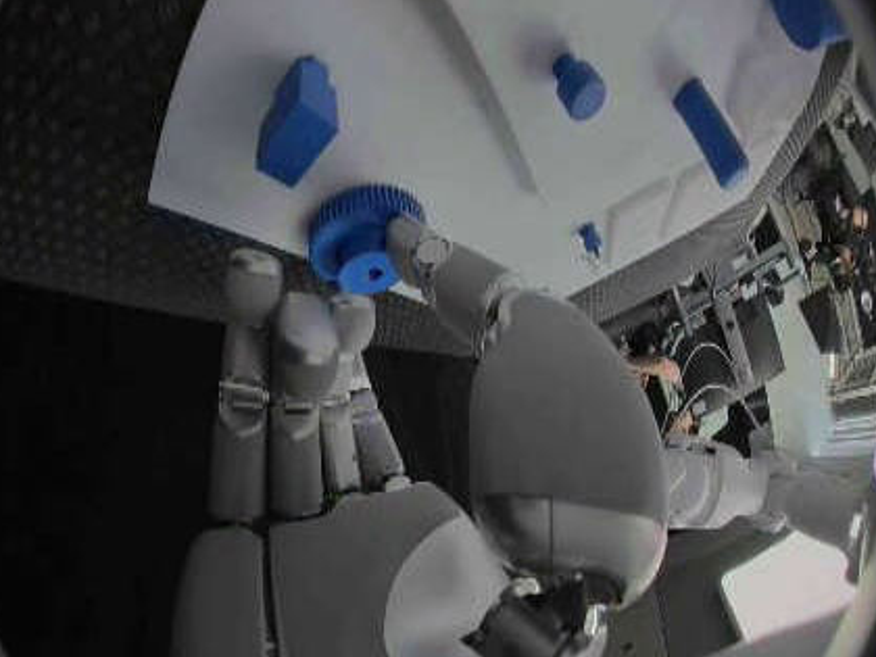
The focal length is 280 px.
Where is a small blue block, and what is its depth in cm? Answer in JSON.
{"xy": [303, 117], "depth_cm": 5.5}
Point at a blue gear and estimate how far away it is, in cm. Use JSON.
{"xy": [347, 247], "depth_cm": 12.4}
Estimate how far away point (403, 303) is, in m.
0.239
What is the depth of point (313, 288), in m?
0.178
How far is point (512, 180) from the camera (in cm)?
12.9
